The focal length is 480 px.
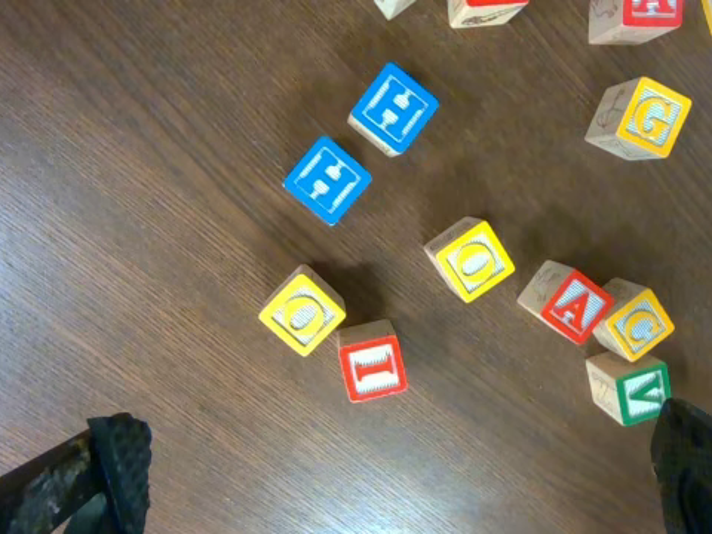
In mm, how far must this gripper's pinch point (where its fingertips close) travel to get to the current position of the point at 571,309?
178

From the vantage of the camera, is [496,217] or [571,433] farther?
[571,433]

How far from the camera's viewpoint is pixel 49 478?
7.2 cm

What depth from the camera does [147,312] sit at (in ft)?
0.84

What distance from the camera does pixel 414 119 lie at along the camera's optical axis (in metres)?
0.22

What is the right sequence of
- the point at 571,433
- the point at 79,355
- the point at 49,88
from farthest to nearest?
the point at 571,433
the point at 79,355
the point at 49,88

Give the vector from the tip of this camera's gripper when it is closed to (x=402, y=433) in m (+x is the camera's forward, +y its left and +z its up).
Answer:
(0.182, -0.022, -0.062)

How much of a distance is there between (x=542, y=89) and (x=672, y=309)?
151 millimetres

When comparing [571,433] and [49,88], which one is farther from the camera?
[571,433]

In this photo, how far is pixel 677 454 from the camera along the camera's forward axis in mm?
78

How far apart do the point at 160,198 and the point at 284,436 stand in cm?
14.4

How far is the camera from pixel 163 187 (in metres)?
0.25

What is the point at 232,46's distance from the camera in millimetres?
239

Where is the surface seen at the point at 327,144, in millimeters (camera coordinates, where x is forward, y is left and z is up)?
(220, 13, 55)

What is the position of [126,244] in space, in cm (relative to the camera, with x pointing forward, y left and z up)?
(25.2, 11.6, 1.2)

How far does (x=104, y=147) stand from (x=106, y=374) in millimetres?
117

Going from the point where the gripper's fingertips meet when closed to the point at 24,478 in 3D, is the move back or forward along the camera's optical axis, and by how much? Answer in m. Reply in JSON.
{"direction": "back", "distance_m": 0.026}

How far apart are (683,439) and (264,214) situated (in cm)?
21.1

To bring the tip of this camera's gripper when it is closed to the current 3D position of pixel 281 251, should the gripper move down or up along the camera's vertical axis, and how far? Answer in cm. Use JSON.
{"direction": "up", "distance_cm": 4.2}

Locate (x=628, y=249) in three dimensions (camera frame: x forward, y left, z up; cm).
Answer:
(26.6, -15.7, 1.0)

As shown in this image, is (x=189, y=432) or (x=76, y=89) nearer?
(x=76, y=89)

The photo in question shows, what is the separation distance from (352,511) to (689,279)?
0.24 metres

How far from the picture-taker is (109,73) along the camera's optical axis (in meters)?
0.24

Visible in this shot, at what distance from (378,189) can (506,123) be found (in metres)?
0.08

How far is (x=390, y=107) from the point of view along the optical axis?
0.22 meters

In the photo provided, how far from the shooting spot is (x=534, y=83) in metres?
0.25

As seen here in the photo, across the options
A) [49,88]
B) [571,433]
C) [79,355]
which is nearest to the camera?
[49,88]
